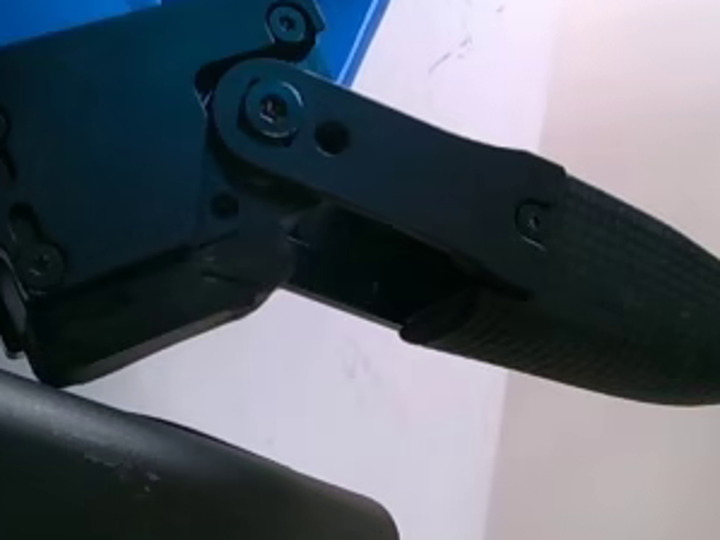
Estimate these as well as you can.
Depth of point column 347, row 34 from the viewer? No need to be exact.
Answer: The range from the camera to point column 347, row 34 is 30 centimetres.
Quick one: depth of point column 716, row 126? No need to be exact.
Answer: From the look of it, point column 716, row 126 is 72 centimetres from the camera.
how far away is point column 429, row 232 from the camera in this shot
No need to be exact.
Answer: Looking through the camera, point column 429, row 232 is about 9 centimetres away.
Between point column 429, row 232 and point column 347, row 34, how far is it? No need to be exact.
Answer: The direct distance between point column 347, row 34 and point column 429, row 232 works out to 22 centimetres.
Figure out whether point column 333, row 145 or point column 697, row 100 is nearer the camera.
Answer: Between point column 697, row 100 and point column 333, row 145, the one closer to the camera is point column 333, row 145.
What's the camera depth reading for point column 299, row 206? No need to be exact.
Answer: From where the picture was taken, point column 299, row 206 is about 9 centimetres away.
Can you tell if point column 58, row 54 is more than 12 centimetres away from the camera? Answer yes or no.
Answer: No.
